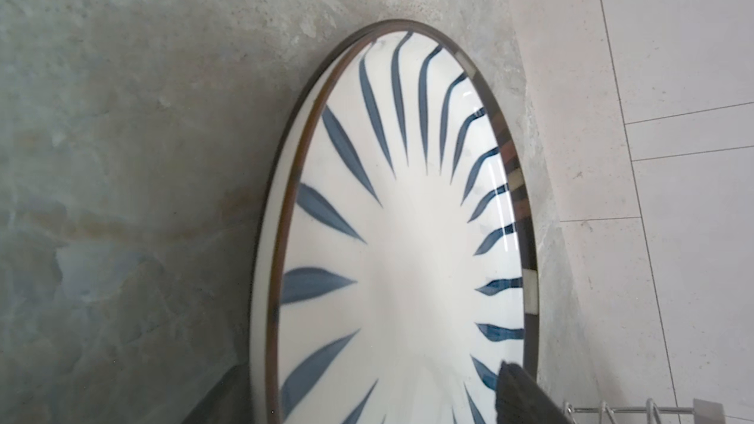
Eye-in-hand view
What side-to-side motion aligns the claw with the blue-striped plate at (410, 239)? Use a full sentence.
Answer:
The sideways correction needed to align the end effector with the blue-striped plate at (410, 239) is 1.7 cm to the right.
17 cm forward along the gripper axis — would that still leave it short of the blue-striped plate at (410, 239)? (yes/no)
Answer:
no
